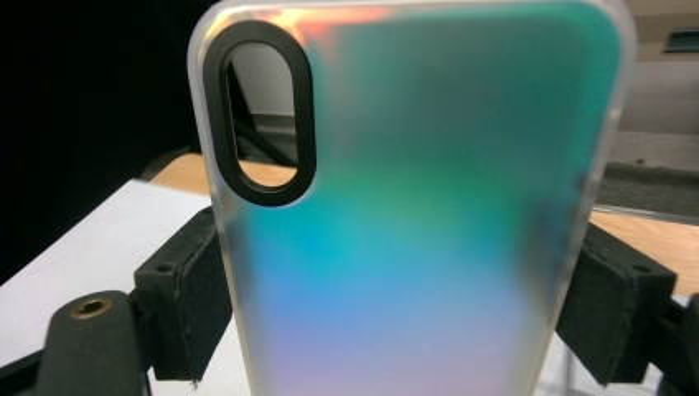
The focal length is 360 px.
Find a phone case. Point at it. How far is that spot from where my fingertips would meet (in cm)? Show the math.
Where the fingertips would meet: at (376, 218), depth: about 11.2 cm
Phone case: at (401, 256), depth: about 7.2 cm
Forward = object depth - fingertip depth = 7.2 - 11.2 = -4.0 cm
Right of the fingertips: about 0.2 cm
Down from the fingertips: about 0.5 cm
Distance = sqrt(forward^2 + right^2 + down^2) = sqrt((-4.0)^2 + 0.2^2 + 0.5^2) = 4.0 cm
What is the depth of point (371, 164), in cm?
6.4
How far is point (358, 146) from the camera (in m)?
0.06
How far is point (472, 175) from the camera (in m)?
0.06
